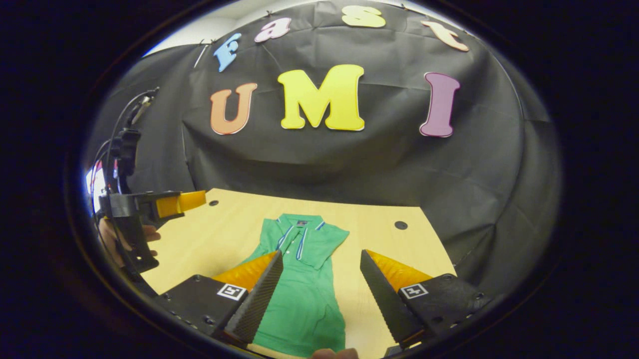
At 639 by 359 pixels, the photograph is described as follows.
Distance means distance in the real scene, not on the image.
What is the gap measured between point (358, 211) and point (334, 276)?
1.125 feet

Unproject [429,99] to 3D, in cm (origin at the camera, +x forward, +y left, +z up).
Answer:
(40.9, -39.8, 35.2)

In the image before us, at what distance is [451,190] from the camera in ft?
1.716

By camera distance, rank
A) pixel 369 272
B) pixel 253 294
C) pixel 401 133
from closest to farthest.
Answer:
pixel 253 294 < pixel 369 272 < pixel 401 133

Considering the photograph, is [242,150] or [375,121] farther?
[242,150]

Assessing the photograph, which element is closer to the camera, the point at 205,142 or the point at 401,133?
the point at 401,133

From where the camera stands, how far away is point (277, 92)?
567mm

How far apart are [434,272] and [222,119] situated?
1.135 meters

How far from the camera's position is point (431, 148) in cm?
50.7

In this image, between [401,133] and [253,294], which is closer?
[253,294]

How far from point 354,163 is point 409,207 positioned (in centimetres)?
34.7

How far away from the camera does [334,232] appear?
50.9 centimetres

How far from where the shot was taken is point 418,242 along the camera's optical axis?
447mm

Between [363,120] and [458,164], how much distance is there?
46.0 centimetres

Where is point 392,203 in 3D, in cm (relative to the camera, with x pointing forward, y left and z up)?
(68.1, -32.5, -10.1)

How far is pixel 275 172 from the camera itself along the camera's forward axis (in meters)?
0.745

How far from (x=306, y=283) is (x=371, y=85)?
0.737m

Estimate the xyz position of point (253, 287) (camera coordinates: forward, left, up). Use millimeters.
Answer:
(77, 45, -77)

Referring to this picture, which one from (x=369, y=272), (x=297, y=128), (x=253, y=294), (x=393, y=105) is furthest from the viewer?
(x=297, y=128)

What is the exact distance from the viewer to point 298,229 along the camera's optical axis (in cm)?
50.9

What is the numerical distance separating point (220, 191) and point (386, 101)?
91.6 centimetres

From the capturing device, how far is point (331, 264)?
0.390 m

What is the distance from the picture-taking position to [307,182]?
28.92 inches
